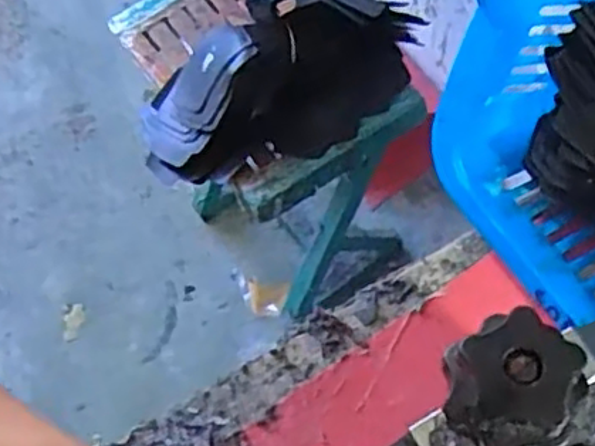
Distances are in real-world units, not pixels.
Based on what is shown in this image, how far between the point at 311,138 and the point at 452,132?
371mm

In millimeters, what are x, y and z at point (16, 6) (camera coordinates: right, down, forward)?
(-587, -454, 1727)

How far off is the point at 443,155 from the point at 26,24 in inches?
49.15

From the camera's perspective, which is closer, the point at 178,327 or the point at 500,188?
the point at 500,188

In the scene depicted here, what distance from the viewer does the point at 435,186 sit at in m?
1.41

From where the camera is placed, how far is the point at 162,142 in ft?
3.02

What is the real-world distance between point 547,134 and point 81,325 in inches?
41.18

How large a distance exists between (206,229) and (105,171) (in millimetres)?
223

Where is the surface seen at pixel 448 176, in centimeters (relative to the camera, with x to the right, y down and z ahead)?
(11.1, -3.4, 58.4)

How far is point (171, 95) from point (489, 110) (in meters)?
0.45

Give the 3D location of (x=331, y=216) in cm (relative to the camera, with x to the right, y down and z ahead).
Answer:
(4.9, -0.9, 113.4)

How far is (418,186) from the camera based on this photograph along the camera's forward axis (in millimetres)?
1417

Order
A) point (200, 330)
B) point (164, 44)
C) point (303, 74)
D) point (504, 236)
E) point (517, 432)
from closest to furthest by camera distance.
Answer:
point (517, 432)
point (504, 236)
point (303, 74)
point (164, 44)
point (200, 330)

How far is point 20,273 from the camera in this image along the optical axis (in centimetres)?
146.9

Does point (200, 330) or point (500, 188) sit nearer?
point (500, 188)

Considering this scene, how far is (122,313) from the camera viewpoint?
4.637ft

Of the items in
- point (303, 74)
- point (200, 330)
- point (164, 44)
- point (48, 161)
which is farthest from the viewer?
point (48, 161)

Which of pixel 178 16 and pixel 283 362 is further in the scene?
pixel 178 16

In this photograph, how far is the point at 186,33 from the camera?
40.46 inches

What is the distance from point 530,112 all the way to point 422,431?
378 millimetres

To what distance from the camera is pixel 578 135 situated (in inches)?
21.49

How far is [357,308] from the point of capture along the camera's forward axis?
59.3 cm

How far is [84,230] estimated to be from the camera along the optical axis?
148.0cm
